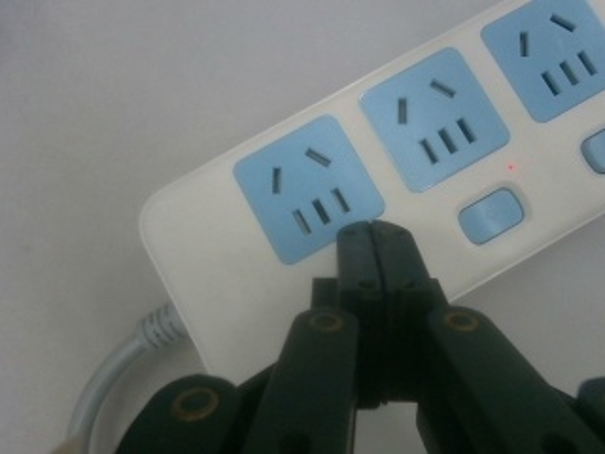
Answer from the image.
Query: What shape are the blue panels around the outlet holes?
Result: Squares with rounded corners
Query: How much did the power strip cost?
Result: The photo doesn't show its price, so I can't tell.
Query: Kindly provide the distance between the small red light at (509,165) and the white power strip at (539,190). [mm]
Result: roughly 11 mm
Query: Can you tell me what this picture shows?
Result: A dark gripper is held over a white power strip with blue socket panels and blue switches, lying on a plain grey surface.
